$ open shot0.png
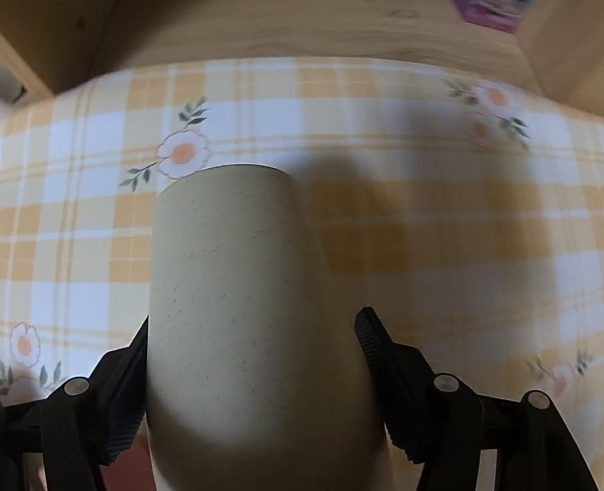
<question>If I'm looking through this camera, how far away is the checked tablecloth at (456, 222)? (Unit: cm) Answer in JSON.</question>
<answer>{"estimate_cm": 17.4}</answer>
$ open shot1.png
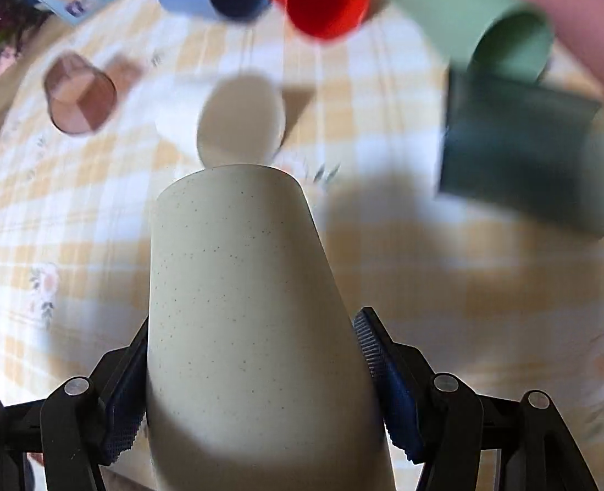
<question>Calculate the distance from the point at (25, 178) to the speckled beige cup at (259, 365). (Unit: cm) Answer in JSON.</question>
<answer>{"estimate_cm": 42.2}</answer>
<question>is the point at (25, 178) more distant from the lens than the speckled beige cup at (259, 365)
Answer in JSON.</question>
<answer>{"estimate": true}</answer>
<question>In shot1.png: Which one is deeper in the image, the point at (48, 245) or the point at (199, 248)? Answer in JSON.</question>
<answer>{"estimate": "point at (48, 245)"}</answer>
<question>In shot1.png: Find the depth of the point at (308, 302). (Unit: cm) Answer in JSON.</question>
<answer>{"estimate_cm": 8.7}</answer>
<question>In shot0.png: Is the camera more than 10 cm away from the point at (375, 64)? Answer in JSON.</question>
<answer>{"estimate": true}</answer>
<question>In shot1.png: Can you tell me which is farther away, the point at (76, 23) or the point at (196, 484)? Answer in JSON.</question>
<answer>{"estimate": "point at (76, 23)"}</answer>
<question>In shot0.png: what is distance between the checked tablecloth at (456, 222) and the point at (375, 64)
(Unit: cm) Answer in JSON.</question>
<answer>{"estimate_cm": 11.2}</answer>
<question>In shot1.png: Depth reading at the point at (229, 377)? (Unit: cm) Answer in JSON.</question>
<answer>{"estimate_cm": 7.2}</answer>
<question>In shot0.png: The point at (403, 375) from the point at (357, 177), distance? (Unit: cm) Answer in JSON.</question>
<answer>{"estimate_cm": 11.6}</answer>
